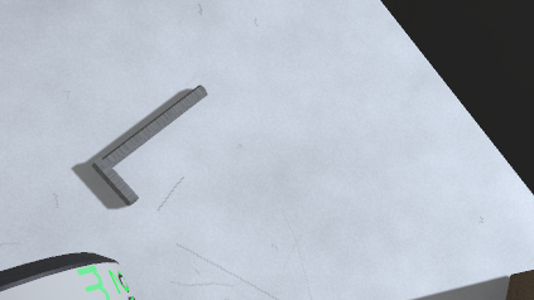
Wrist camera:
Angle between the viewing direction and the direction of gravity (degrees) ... 21 deg
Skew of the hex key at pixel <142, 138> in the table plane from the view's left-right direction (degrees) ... 43 deg
